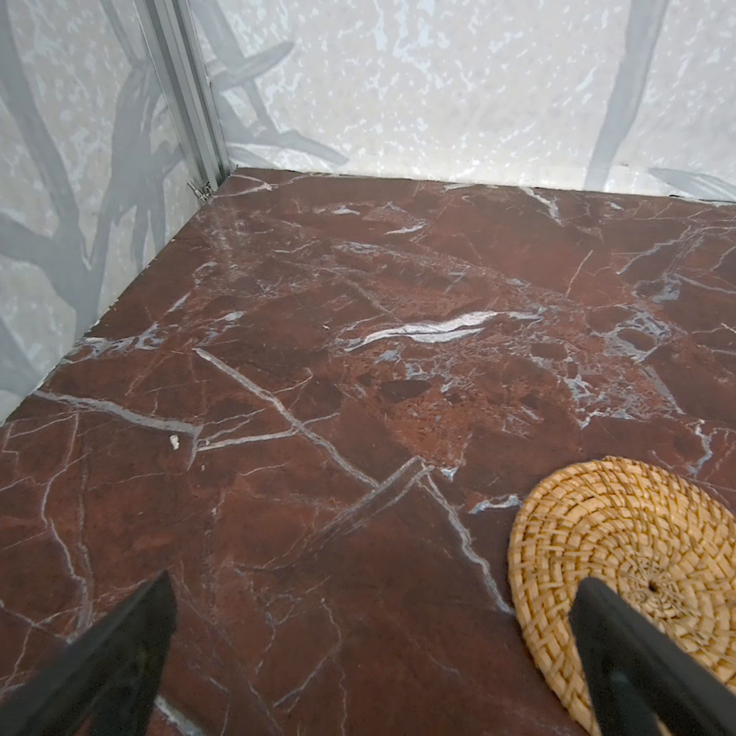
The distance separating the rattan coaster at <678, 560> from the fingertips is 6 in.
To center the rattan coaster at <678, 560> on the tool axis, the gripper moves 5 in to the right and 2 in down.
